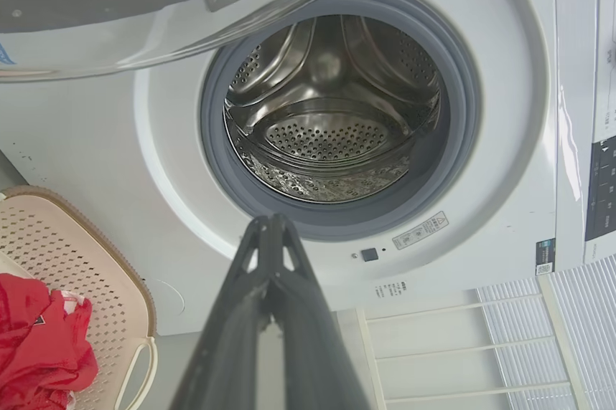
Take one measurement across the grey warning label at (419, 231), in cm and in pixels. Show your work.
Real size ≈ 8.1 cm
Edges: (396, 245), (445, 217)
Size in the image = √((445 − 396)² + (245 − 217)²) = 56 px
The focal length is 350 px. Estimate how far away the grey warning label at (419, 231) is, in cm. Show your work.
Depth = focal length × real size ÷ size in the image = 350 × 8.1 ÷ 56 = 50.6 cm
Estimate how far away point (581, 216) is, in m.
0.456
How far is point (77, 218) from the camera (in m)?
0.471
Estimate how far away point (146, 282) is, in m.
0.634
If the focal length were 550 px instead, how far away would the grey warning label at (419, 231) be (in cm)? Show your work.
Depth = focal length × real size ÷ size in the image = 550 × 8.1 ÷ 56 = 79.6 cm
